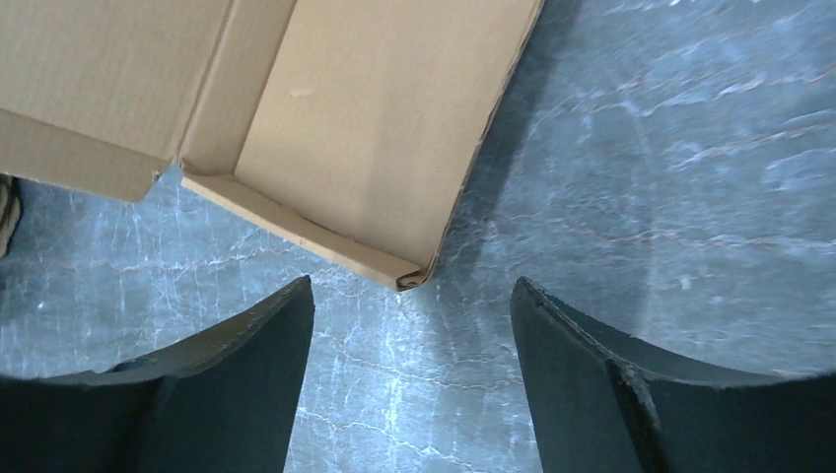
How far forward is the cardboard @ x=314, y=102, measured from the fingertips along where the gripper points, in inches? 4.5
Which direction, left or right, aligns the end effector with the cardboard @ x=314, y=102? left
